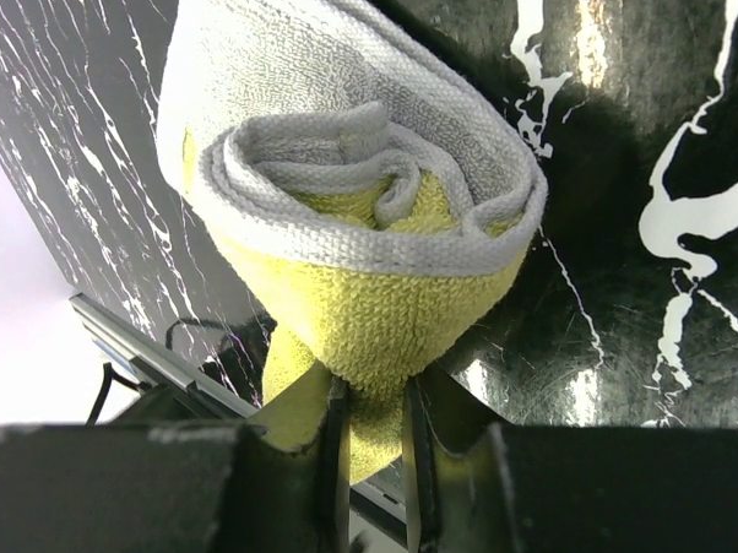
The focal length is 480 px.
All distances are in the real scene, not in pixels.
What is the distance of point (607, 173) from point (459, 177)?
0.032 metres

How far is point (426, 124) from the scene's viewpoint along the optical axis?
0.118 metres

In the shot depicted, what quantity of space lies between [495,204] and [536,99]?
0.026 meters

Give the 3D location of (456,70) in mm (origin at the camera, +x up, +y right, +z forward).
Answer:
(49, 21, 114)

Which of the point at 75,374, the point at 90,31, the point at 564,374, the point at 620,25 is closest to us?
the point at 620,25

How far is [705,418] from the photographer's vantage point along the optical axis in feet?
0.366

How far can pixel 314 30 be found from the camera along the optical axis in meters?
0.127

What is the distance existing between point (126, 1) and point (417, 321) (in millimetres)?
196

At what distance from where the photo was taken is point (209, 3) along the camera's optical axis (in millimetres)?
149

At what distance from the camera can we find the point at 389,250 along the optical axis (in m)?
0.086

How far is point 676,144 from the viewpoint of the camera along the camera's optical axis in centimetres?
8.9

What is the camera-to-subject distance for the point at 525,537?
0.099 feet

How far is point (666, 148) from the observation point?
91 mm

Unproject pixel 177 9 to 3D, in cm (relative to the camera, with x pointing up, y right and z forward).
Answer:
(9.9, -7.1, 17.8)

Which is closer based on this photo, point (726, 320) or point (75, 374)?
point (726, 320)

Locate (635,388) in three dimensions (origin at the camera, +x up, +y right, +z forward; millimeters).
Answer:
(-29, 69, 121)

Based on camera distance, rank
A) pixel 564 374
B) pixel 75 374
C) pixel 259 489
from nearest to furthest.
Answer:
pixel 259 489, pixel 564 374, pixel 75 374

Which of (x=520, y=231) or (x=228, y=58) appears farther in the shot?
(x=228, y=58)

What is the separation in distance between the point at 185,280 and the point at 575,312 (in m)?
0.255

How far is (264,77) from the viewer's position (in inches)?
5.66

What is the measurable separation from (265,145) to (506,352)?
0.093m

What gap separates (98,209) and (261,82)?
28.3 cm

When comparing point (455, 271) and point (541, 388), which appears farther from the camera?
point (541, 388)
